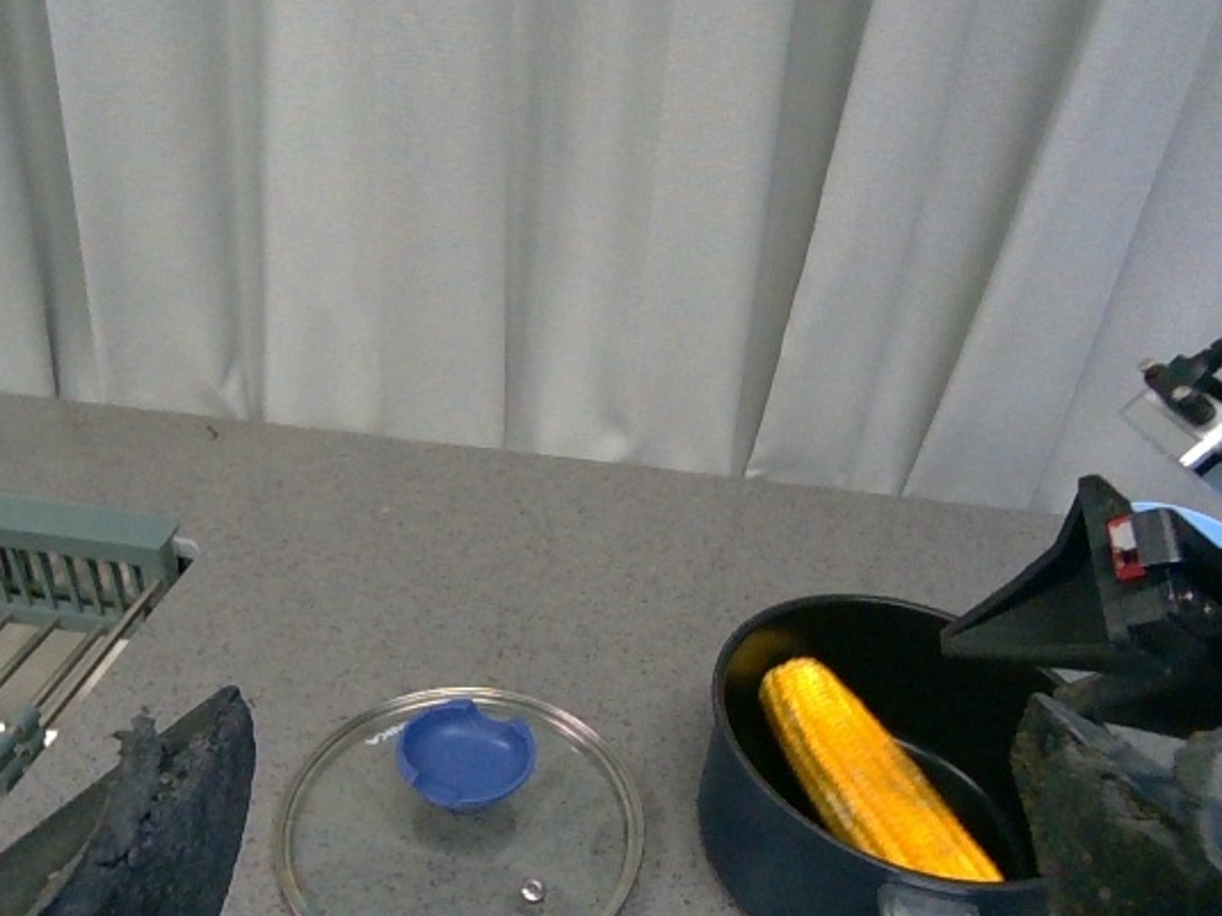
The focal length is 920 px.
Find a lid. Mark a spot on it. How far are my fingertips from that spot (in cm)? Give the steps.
Where the fingertips would meet: at (634, 721), depth ≈ 10.2 cm
Lid: at (430, 896), depth ≈ 39.1 cm
Ahead = object depth - fingertip depth = 39.1 - 10.2 = 28.9 cm
Right of the fingertips ≈ -5.8 cm
Down from the fingertips ≈ 12.8 cm
Total distance = √(ahead² + right² + down²) = √(28.9² + (-5.8)² + 12.8²) = 32.1 cm
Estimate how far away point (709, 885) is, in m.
0.405
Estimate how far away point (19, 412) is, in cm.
76.0
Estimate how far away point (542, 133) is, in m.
0.613
